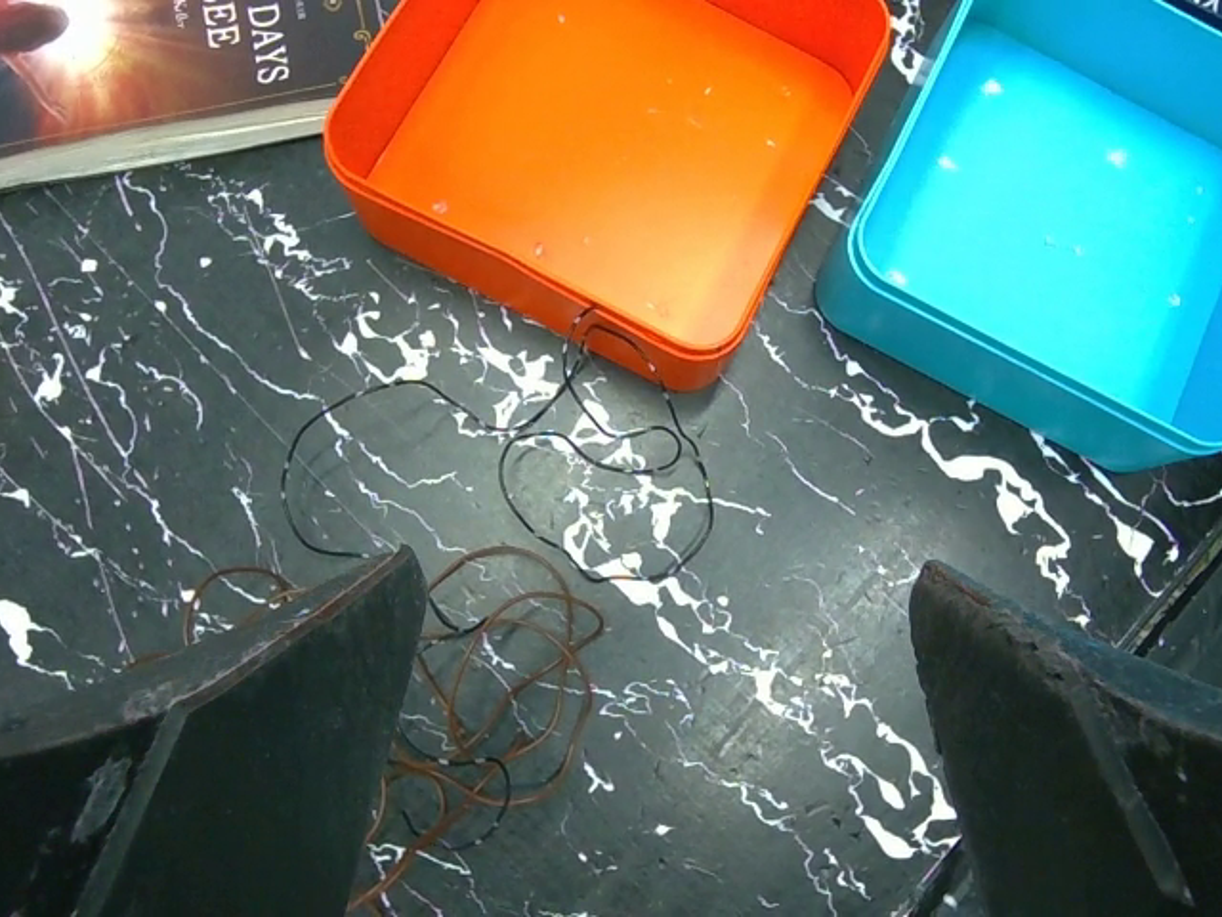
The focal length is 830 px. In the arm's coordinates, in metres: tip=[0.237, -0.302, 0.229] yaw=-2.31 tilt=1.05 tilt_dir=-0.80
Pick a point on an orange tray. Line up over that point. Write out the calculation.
Orange tray: pixel (583, 144)
Spot straight below the gripper: (609, 591)
Error right in the image ≈ -0.017 m
Error up in the image ≈ 0.205 m
Image right, in the arm's axes = (cos(yaw), sin(yaw)) = (cos(-2.31), sin(-2.31)) = (-0.674, -0.739)
Image up, in the arm's axes = (-sin(yaw), cos(yaw)) = (0.739, -0.674)
Move = error right · image right + error up · image up = -0.017 · (-0.674, -0.739) + 0.205 · (0.739, -0.674) = (0.163, -0.126) m
Goal = tip + move = (0.237, -0.302) + (0.163, -0.126) = (0.400, -0.428) m
Distance to move = √(0.163² + (-0.126)²) = 0.206 m
Lined up before the move (within 0.02 m)? 0.206 ≥ 0.02, so no
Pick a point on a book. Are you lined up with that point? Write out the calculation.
Book: pixel (37, 90)
Spot straight below the gripper: (609, 591)
Error right in the image ≈ -0.253 m
Error up in the image ≈ 0.211 m
Image right, in the arm's axes = (cos(yaw), sin(yaw)) = (cos(-2.31), sin(-2.31)) = (-0.674, -0.739)
Image up, in the arm's axes = (-sin(yaw), cos(yaw)) = (0.739, -0.674)
Move = error right · image right + error up · image up = -0.253 · (-0.674, -0.739) + 0.211 · (0.739, -0.674) = (0.326, 0.045) m
Goal = tip + move = (0.237, -0.302) + (0.326, 0.045) = (0.563, -0.257) m
Distance to move = √(0.326² + 0.045²) = 0.329 m
Lined up (within 0.02 m)? 0.329 ≥ 0.02, so no
